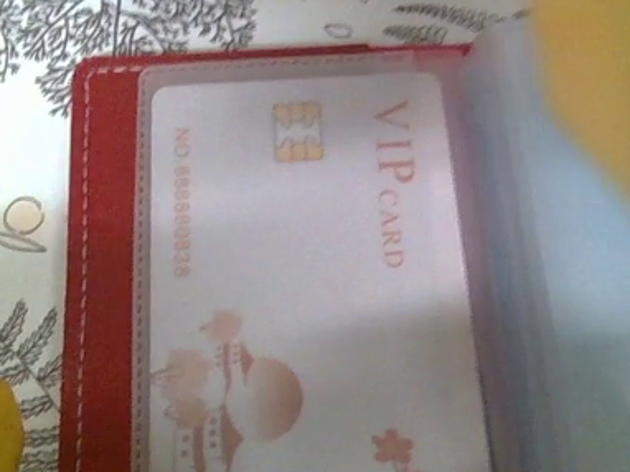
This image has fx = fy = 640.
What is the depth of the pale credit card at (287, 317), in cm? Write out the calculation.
Actual size ≈ 5.8 cm
Opposite edges: (149, 317), (470, 317)
Size in pixels = 470 - 149 = 321 px
Distance = focal length × actual size / size in pixels = 640 × 5.8 / 321 = 11.6 cm
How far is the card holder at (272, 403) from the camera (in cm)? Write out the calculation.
Actual size ≈ 8.6 cm
Opposite edges: (66, 303), (543, 303)
Size in pixels = 543 - 66 = 477 px
Distance = focal length × actual size / size in pixels = 640 × 8.6 / 477 = 11.5 cm
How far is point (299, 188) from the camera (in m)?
0.123
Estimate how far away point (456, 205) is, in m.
0.123
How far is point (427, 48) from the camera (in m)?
0.132
